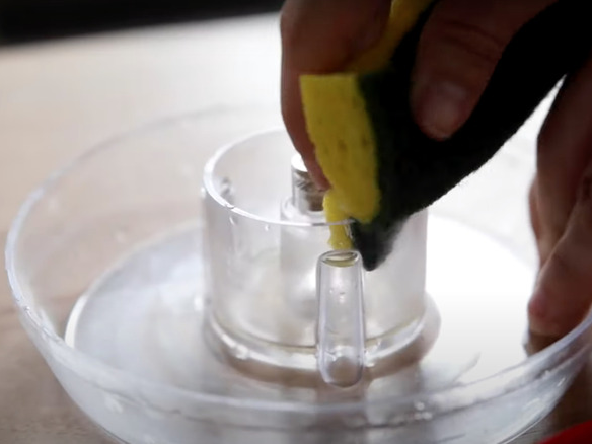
1. what's the gap in depth from the clear plastic tube at pixel (341,318) to the surface at (277,189)
Report lengths in cm. Number only.
8.3
2. Estimate the camera's range to the surface at (80,210). Report lengths in cm. Number only.
57.0
3. What depth would a depth sensor at the camera report for the surface at (227,260)? Report lengths in cm. Number only.
50.4
4. How far apart are the surface at (277,189) and the clear plastic tube at pixel (341,318) in real space, point to point? Report lengths in cm. Number only.
9.6
5. What's the depth of the surface at (430,310) in this frame? Report lengths in cm. Number only.
51.5
